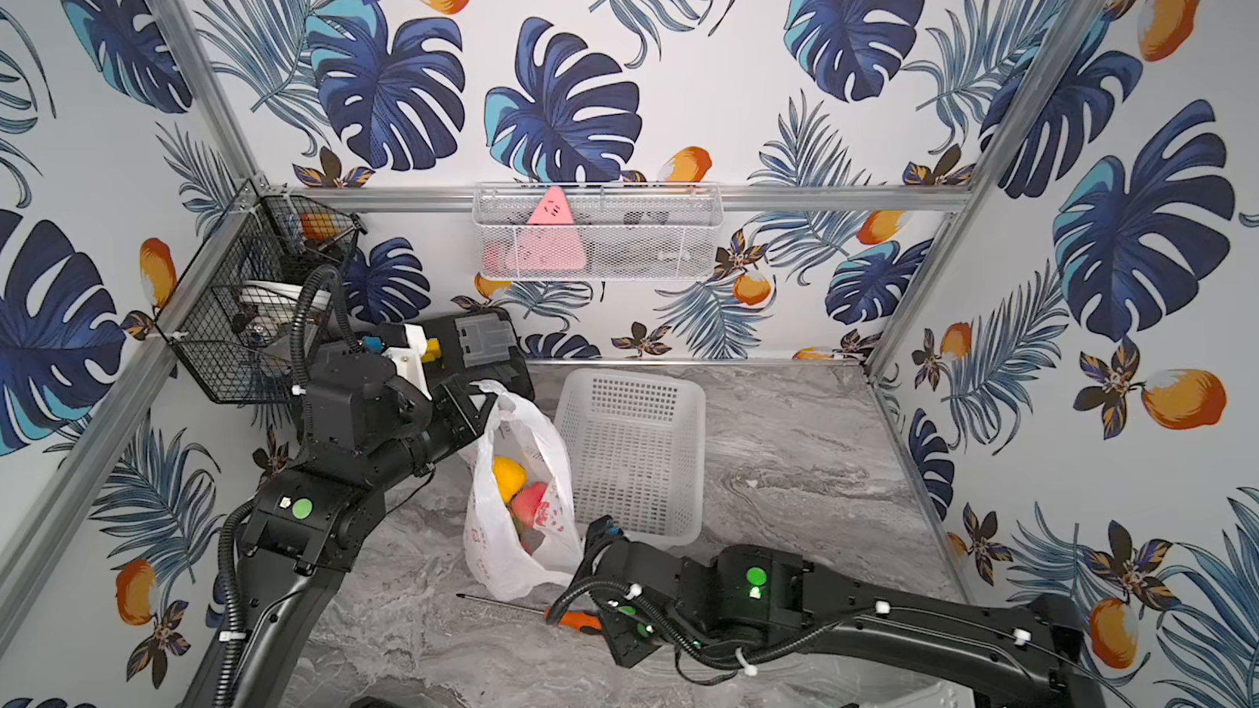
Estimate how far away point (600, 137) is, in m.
0.89
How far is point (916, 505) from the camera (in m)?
1.03
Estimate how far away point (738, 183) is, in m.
0.94
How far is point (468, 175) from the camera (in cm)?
93.4
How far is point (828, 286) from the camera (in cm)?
112.8
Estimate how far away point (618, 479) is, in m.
1.04
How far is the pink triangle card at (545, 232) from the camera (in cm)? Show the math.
Real span ≈ 12.3 cm
Edge pixels: (545, 193), (545, 271)
Apparent span = 271 - 193 = 78 px
Focal length ≈ 560 px
Depth = focal length * real span / apparent span = 560 * 12.3 / 78 = 88.3 cm
